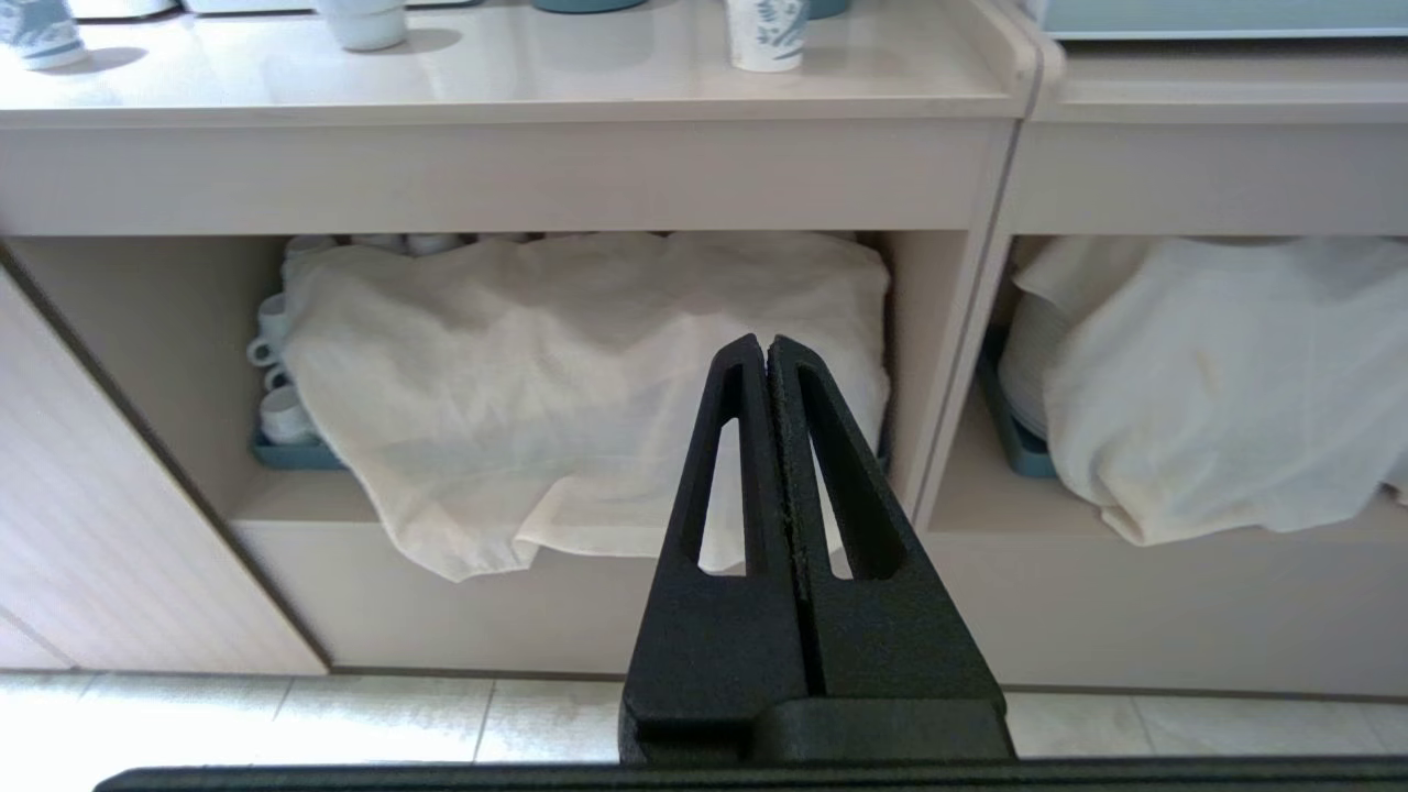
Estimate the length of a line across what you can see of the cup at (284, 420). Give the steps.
Actual size ≈ 7.2 cm
Edge pixels: (270, 392), (296, 444)
Size in pixels = √((296 - 270)² + (444 - 392)²) = 58 px
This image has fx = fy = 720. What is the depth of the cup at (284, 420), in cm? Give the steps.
Distance = focal length × actual size / size in pixels = 720 × 7.2 / 58 = 89.4 cm
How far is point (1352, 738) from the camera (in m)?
1.01
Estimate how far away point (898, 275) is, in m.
0.80
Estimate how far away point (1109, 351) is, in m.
0.73
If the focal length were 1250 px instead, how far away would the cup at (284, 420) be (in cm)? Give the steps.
Distance = focal length × actual size / size in pixels = 1250 × 7.2 / 58 = 155.2 cm
